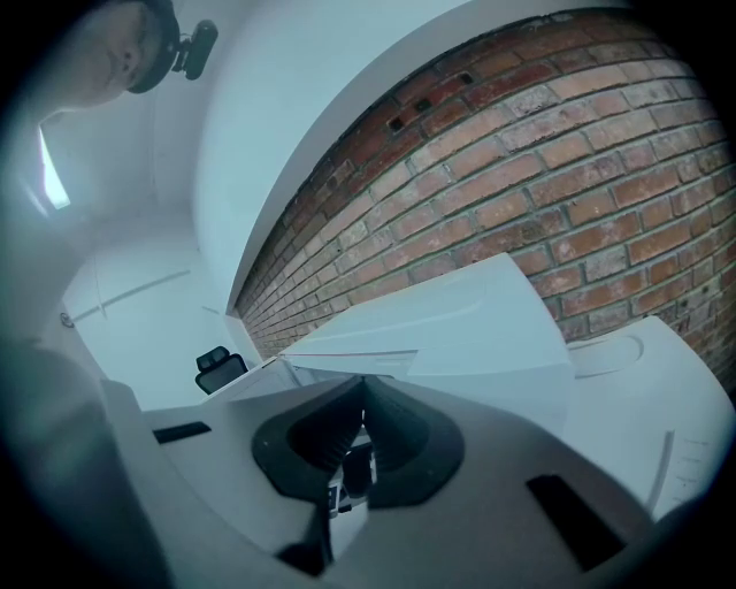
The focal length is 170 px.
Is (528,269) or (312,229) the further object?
(312,229)

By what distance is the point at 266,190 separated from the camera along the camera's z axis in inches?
17.25

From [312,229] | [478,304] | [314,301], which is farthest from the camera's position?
[314,301]

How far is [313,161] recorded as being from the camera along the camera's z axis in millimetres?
408

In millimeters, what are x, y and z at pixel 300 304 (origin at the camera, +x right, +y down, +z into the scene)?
(-330, 56, 808)

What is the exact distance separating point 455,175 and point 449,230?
119mm

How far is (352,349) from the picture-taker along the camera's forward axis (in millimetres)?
203

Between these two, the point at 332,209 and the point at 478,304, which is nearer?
the point at 478,304

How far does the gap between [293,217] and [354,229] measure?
12.24 inches

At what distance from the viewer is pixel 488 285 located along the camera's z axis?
175mm

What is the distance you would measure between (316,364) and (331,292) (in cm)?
40.7

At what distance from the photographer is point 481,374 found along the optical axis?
7.7 cm

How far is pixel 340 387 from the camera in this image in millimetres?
90

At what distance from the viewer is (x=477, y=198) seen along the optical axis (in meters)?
0.294

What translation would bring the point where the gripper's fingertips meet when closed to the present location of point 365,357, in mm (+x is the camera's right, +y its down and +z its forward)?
(3, 15, 71)

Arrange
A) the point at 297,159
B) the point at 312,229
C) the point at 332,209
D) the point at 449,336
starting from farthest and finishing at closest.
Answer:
the point at 312,229
the point at 332,209
the point at 297,159
the point at 449,336

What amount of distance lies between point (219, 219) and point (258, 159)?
68.0cm

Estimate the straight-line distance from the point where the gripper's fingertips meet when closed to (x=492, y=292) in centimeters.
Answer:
15.1

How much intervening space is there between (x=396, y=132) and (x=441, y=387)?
0.493m

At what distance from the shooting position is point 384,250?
45.8 cm

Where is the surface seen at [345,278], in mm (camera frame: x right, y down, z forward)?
(-78, -46, 575)

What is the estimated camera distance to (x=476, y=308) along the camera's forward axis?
0.143 metres

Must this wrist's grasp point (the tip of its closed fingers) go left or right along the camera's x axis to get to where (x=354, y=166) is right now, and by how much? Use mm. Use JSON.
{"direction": "left", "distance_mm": 32}

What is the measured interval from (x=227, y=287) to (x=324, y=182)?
3.938 feet

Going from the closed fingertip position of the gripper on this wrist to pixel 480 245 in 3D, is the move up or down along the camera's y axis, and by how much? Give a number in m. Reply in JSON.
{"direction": "up", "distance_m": 0.152}

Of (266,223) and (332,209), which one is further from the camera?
(266,223)

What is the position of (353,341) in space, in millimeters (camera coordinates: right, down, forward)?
(-20, 64, 226)
